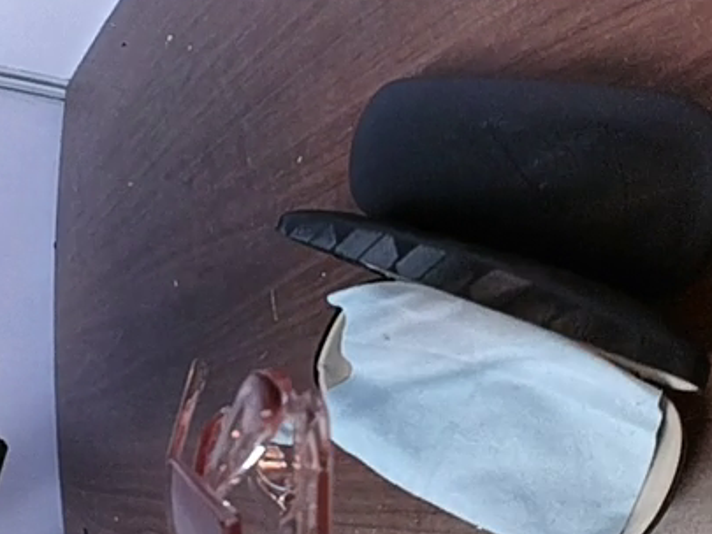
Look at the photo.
The depth of pixel (440, 471) exceeds that of pixel (707, 413) by 1.5 inches.
The depth of pixel (301, 248) exceeds that of pixel (702, 355) by 7.7 inches.
The depth of pixel (23, 216) exceeds that of pixel (387, 513) by 20.0 inches.
In camera coordinates, pixel (549, 16) has a depth of 8.6 inches.
